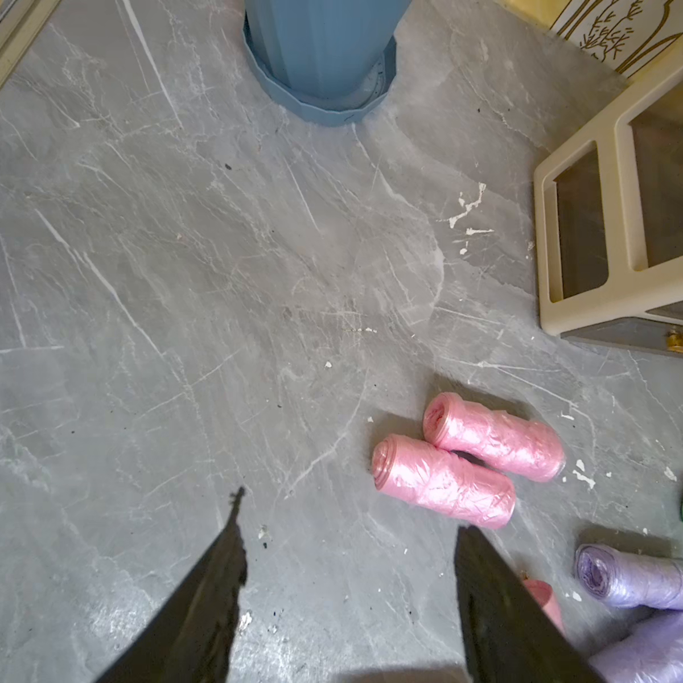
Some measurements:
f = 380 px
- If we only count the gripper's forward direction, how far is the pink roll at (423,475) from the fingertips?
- 12.4 centimeters
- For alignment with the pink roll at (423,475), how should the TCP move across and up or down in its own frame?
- Right by 5.2 centimeters, down by 10.7 centimeters
